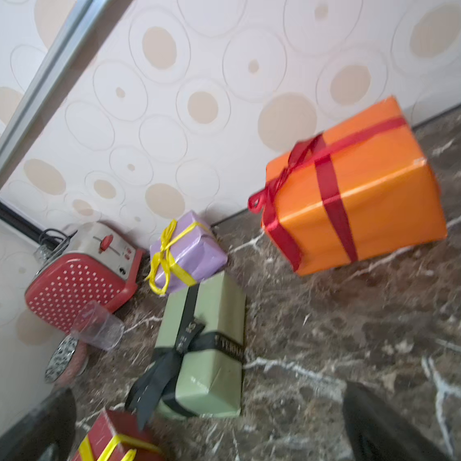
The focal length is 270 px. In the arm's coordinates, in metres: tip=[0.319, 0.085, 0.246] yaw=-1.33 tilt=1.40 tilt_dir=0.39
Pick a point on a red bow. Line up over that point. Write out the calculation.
Red bow: at (279, 185)
Going straight down, the gripper lands: below the picture
Gap right in the picture ≈ 0.018 m
Gap up in the picture ≈ 0.288 m
Picture right, in the arm's axes = (cos(yaw), sin(yaw)) = (cos(-1.33), sin(-1.33)) = (0.238, -0.971)
Picture up, in the arm's axes = (-sin(yaw), cos(yaw)) = (0.971, 0.238)
Move = gap right × picture right + gap up × picture up = 0.018 × (0.238, -0.971) + 0.288 × (0.971, 0.238) = (0.284, 0.051) m
Target = tip + move = (0.319, 0.085) + (0.284, 0.051) = (0.603, 0.136) m
Distance to move = √(0.284² + 0.051²) = 0.289 m
Lined up to begin with (within 0.02 m)? 0.289 ≥ 0.02, so no
